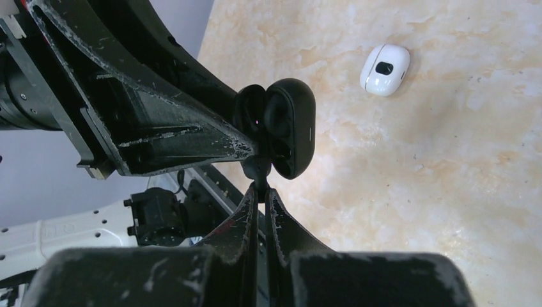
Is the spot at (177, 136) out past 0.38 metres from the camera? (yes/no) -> No.
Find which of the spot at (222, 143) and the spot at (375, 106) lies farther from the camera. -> It would be the spot at (375, 106).
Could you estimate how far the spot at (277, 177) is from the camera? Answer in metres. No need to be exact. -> Its depth is about 0.42 metres.
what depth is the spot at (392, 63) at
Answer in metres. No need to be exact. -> The camera is 0.28 metres from the spot at (392, 63).
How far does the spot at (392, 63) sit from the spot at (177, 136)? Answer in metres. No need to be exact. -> Approximately 0.23 metres.
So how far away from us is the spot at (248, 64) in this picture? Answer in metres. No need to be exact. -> About 0.49 metres from the camera.
